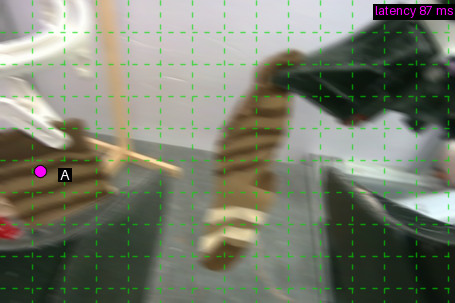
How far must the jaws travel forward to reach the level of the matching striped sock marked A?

1.9 in

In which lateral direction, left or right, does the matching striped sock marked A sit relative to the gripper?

left

